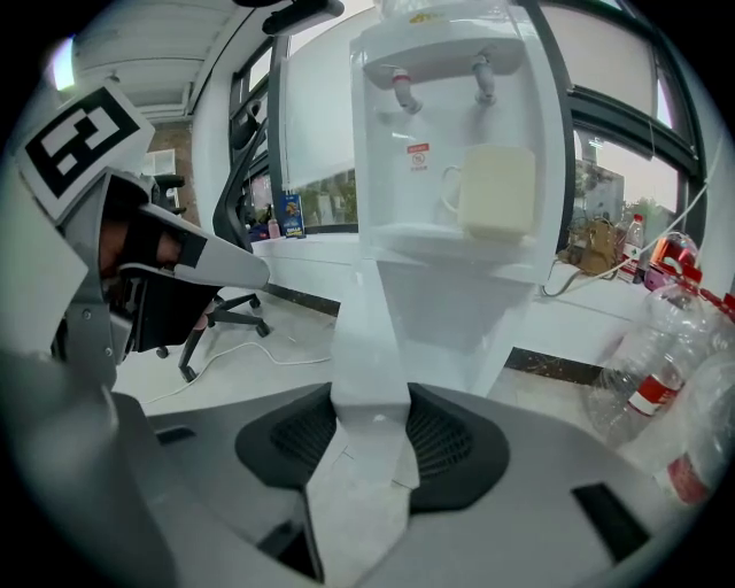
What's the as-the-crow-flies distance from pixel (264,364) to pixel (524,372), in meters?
0.976
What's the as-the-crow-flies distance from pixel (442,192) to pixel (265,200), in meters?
1.798
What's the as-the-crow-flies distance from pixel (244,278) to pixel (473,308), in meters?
0.331
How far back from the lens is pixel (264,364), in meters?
0.606
